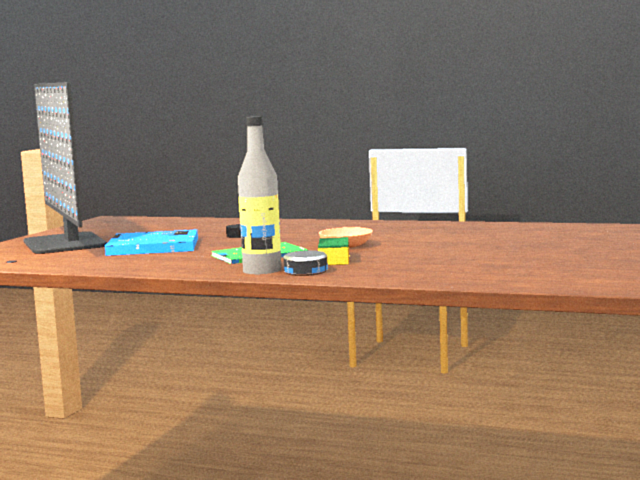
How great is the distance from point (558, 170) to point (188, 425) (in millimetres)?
2227

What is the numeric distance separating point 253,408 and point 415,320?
1361 millimetres

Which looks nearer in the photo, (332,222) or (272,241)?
(272,241)

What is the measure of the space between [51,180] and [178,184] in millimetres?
2939

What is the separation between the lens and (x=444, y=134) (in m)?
4.795

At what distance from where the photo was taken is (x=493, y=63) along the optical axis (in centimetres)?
465.6

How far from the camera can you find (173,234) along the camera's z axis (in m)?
2.287

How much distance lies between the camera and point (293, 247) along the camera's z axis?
212.3 centimetres

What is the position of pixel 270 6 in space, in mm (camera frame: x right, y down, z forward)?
(-252, -1187, 4992)

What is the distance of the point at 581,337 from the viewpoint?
14.062ft

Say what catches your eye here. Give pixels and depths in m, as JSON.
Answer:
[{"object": "box", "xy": [152, 242], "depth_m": 2.186}, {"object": "bottle", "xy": [259, 206], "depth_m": 1.879}]

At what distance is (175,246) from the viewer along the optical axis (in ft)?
7.159

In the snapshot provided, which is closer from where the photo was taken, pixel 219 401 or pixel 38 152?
pixel 38 152

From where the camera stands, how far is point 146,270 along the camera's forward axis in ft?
6.523

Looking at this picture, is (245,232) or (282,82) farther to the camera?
(282,82)

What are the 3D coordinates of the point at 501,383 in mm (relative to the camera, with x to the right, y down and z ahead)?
(686, 542, 3712)

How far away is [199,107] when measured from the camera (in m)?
5.226

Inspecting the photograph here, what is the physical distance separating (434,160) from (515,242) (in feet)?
6.695
